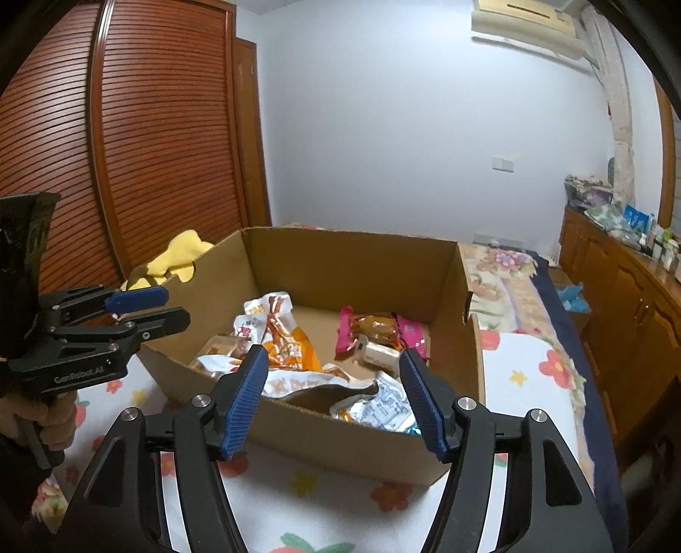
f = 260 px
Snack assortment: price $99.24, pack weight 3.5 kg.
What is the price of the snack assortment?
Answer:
$99.24
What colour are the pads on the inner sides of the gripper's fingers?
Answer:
Blue
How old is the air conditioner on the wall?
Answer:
Can't tell from the photo.
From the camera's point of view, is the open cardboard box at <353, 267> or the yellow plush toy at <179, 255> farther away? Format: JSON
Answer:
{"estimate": "yellow plush toy"}
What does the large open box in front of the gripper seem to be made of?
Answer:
It seems to be made of cardboard.
